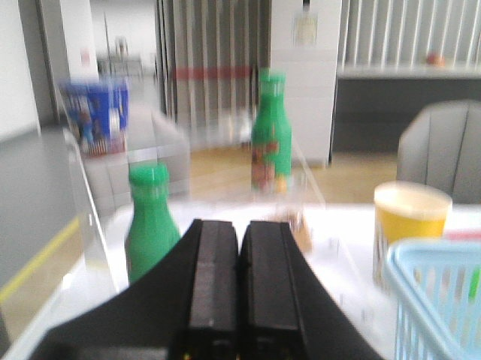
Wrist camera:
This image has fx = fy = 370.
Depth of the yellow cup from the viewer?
Around 600 mm.
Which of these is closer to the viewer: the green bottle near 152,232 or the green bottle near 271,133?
That's the green bottle near 152,232.
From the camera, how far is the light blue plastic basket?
Somewhere near 485 mm.
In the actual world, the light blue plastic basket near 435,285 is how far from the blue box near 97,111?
Just about 494 mm.
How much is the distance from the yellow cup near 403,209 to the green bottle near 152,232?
It comes to 408 mm.
